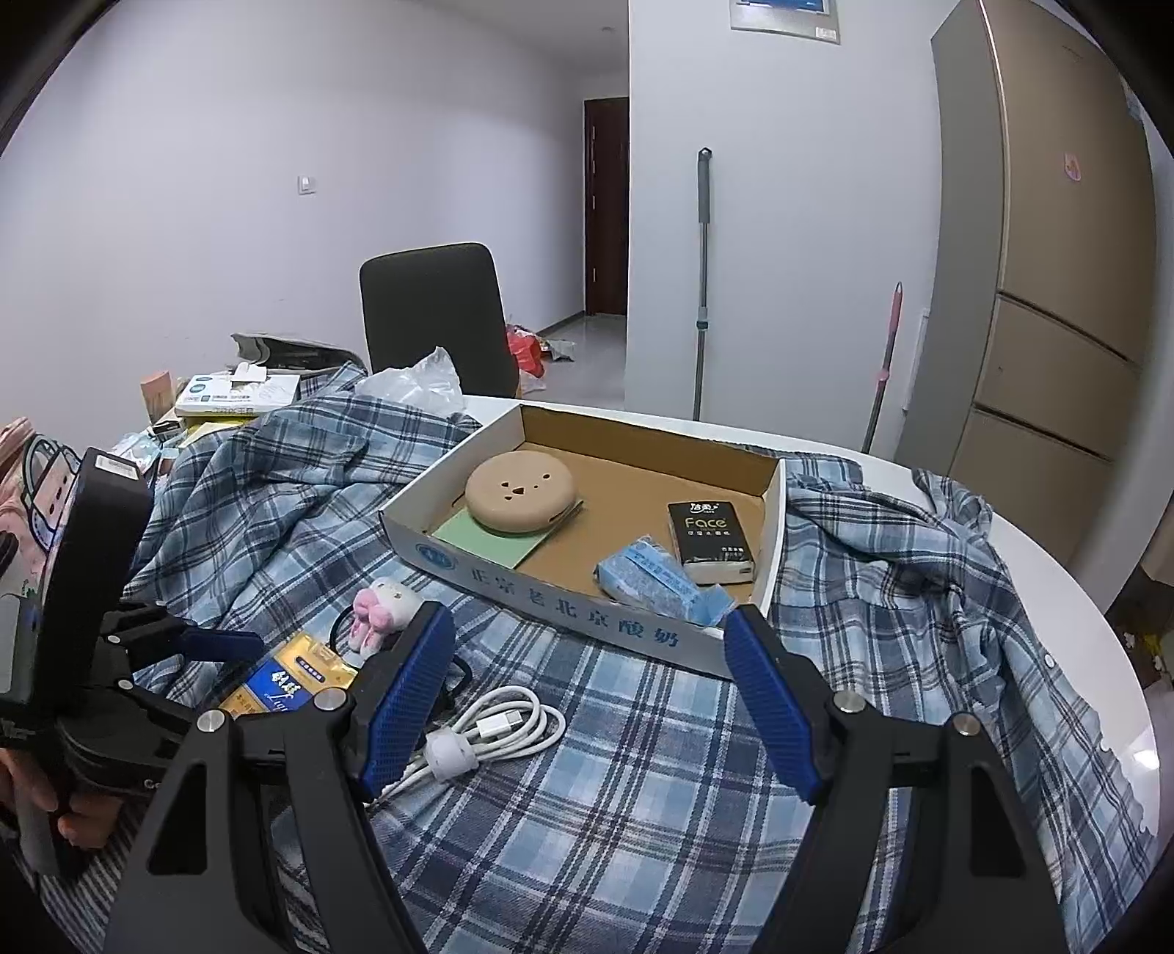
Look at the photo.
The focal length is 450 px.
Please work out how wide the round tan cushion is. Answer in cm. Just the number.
8.0
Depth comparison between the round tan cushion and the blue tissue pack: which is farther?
round tan cushion
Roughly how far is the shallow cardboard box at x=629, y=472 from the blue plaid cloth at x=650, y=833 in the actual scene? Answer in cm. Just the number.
28.8
